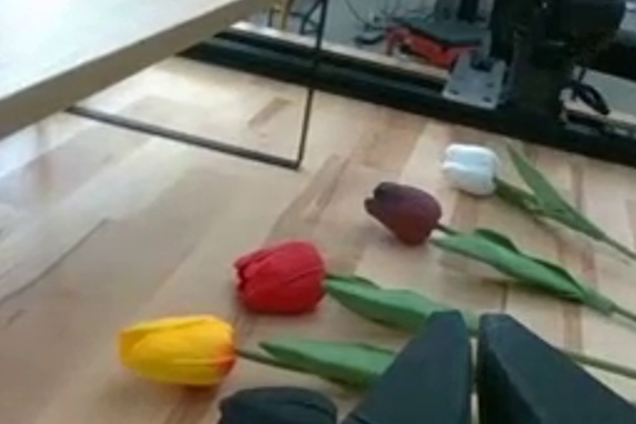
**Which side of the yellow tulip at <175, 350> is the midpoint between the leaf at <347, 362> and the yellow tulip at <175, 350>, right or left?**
right

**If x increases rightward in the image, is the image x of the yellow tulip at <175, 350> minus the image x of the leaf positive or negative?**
negative

